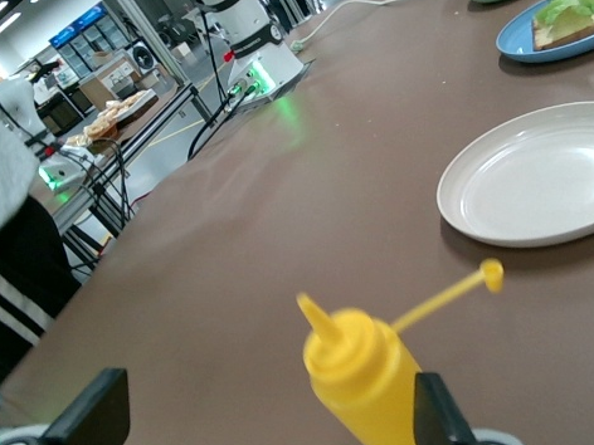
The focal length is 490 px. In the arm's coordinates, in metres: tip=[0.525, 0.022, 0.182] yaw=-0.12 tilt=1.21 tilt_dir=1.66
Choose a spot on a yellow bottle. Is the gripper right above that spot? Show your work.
Yellow bottle: at (361, 392)
Going straight down, the gripper lands: below the image
Gap right in the image: about 0.009 m
Gap up in the image: about 0.028 m
Image right, in the arm's axes = (cos(yaw), sin(yaw)) = (cos(-0.12), sin(-0.12)) = (0.993, -0.120)
Image up, in the arm's axes = (-sin(yaw), cos(yaw)) = (0.120, 0.993)
Move = gap right * image right + gap up * image up = 0.009 * (0.993, -0.120) + 0.028 * (0.120, 0.993) = (0.012, 0.027) m
Goal = tip + move = (0.525, 0.022) + (0.012, 0.027) = (0.537, 0.049) m
Distance to move = sqrt(0.012^2 + 0.027^2) = 0.030 m
Lined up (within 0.02 m)? 0.030 >= 0.02, so no
